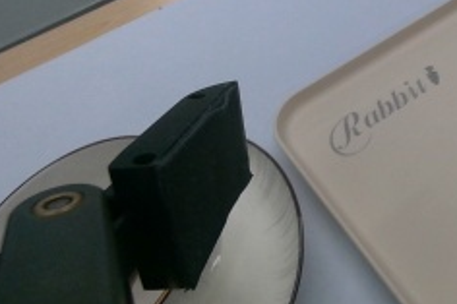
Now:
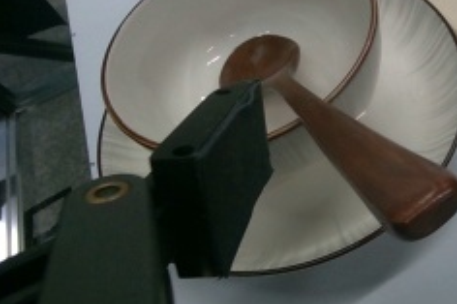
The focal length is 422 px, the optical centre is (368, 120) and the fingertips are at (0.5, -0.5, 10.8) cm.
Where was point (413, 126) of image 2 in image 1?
[265, 287]
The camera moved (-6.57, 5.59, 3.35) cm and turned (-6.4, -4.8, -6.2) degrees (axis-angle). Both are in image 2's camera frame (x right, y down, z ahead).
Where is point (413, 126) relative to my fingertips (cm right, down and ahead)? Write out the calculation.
Match in image 1: (265, 287)
Lens distortion: small
With the camera's turn undone = (265, 287) rotated by (6.4, 4.8, 6.2) degrees = (291, 223)
Disparity in x = 291 − 413 = -122 px
Pixels from centre = 291 − 368 = -77 px
Depth = (focal length × move right − pixels from centre × move ahead) ÷ disparity = (422 × (-6.57) − (-77) × 3.35) ÷ (-122) = (-2772.54 − (-257.95)) ÷ (-122) = -2514.59 ÷ (-122) = 20.6 cm
Right of the camera = (x − centre x) × depth ÷ focal length = (413 − 368) × 20.6 ÷ 422 = 2.2 cm
Down from the camera = (y − centre y) × depth ÷ focal length = (126 − 120) × 20.6 ÷ 422 = 0.3 cm
Offset = (right, down, depth) − fingertips = (2.2, 0.3, 20.6) − (0.5, -0.5, 10.8) = (1.7, 0.8, 9.8) cm
Between the fingers? no
